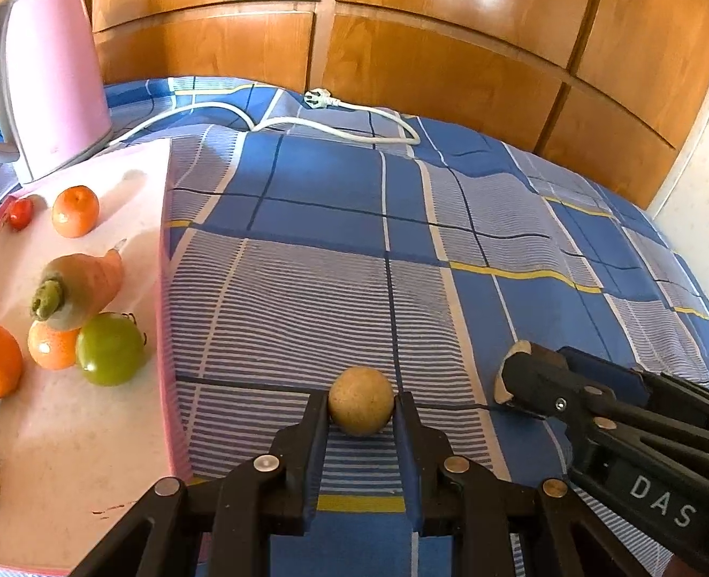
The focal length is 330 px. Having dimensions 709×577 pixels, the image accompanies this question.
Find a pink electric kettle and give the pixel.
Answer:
[48,84]

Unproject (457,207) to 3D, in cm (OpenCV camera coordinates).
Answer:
(9.0, -7.2, 27.4)

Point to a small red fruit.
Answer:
(20,211)

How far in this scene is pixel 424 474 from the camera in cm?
7.2

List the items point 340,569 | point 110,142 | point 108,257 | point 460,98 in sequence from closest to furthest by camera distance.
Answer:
point 340,569
point 108,257
point 110,142
point 460,98

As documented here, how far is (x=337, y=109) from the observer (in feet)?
1.322

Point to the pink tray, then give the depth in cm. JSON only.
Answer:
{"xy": [93, 455], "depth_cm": 9.4}

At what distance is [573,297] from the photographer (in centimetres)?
22.2

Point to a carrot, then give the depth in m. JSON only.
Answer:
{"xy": [77, 289], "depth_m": 0.085}

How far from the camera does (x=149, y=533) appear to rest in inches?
1.85

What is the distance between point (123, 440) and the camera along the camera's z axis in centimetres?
10.3

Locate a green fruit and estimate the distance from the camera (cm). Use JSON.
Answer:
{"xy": [109, 349], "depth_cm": 10.5}

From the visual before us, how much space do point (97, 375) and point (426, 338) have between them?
0.161 metres

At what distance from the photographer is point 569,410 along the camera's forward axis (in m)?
0.091

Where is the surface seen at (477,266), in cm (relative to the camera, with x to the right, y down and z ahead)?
(8.9, -1.7, 22.8)

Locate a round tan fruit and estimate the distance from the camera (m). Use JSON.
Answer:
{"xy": [360, 399], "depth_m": 0.108}

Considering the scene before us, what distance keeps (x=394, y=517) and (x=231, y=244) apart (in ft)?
0.579

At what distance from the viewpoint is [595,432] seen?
0.060 meters

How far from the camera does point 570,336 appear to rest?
7.63 inches

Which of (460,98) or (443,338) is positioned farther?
(460,98)

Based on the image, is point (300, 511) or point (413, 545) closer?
point (300, 511)

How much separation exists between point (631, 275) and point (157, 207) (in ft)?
1.521

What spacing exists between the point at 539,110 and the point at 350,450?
1.818 ft
